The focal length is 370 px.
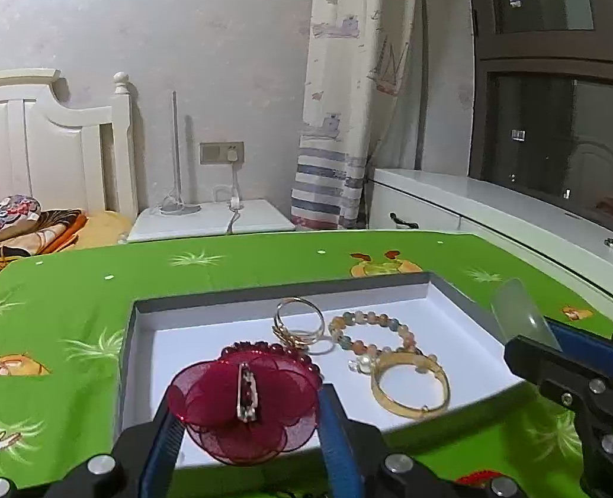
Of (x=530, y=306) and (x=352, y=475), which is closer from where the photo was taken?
(x=352, y=475)

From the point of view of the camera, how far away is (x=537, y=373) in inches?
4.79

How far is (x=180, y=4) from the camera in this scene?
3.769ft

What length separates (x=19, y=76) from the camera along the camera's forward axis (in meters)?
0.973

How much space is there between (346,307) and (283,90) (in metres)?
1.270

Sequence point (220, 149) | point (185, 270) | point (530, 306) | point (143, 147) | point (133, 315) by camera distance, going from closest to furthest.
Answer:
point (530, 306)
point (133, 315)
point (185, 270)
point (143, 147)
point (220, 149)

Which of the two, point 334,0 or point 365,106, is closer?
point 365,106

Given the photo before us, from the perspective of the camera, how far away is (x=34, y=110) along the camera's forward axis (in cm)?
105.6

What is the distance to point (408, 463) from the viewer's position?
0.244 ft

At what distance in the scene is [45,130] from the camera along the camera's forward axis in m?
1.100

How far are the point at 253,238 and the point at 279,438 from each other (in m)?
0.443

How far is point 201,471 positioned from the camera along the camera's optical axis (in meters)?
0.135

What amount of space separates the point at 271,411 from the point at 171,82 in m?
1.431

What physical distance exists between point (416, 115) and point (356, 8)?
41.6 centimetres

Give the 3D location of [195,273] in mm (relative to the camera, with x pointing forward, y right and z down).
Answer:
(404, -126, 27)

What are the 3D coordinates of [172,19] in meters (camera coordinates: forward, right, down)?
(1.161, -0.469, -0.923)

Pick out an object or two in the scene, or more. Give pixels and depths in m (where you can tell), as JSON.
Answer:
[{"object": "white nightstand", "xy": [211, 218], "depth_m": 1.216}, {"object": "gold bangle", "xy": [411, 391]}, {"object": "green cartoon-print cloth", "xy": [15, 391], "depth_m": 0.190}, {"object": "grey tray", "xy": [128, 343], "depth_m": 0.220}, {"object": "pastel bead bracelet", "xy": [371, 325]}, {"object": "white window ledge", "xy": [519, 222]}]

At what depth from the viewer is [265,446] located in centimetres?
9.3
